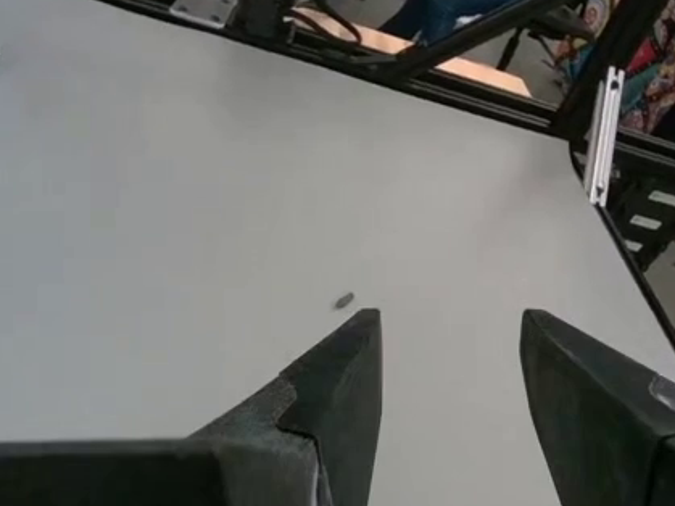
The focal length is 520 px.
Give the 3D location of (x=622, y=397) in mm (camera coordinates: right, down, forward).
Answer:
(37, 19, 64)

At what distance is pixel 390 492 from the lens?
251 mm

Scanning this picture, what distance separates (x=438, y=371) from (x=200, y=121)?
0.269m

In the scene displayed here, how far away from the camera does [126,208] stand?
1.119ft

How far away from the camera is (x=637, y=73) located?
2.545m

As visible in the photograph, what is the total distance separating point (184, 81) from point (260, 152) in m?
0.104

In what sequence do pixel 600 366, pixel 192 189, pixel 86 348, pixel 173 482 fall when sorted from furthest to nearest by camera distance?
pixel 192 189
pixel 86 348
pixel 600 366
pixel 173 482

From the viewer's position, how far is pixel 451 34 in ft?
1.739

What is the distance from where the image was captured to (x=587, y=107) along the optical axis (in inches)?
22.14

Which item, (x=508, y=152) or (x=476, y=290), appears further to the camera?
(x=508, y=152)

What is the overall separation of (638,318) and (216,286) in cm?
32.5

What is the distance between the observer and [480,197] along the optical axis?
1.501 feet

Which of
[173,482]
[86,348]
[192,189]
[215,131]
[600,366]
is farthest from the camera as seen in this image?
[215,131]

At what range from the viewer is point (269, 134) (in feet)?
1.437

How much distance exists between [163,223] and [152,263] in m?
0.034

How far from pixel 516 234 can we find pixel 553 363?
369 millimetres

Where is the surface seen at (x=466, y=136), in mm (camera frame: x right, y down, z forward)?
(135, -122, 531)

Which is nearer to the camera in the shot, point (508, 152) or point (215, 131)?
point (215, 131)

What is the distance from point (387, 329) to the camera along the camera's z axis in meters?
0.323

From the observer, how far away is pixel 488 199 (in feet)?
1.505

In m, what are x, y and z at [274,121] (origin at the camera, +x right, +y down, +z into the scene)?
(-0.052, -0.112, 0.452)

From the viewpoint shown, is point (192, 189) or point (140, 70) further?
point (140, 70)

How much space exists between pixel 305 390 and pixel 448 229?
0.355 meters
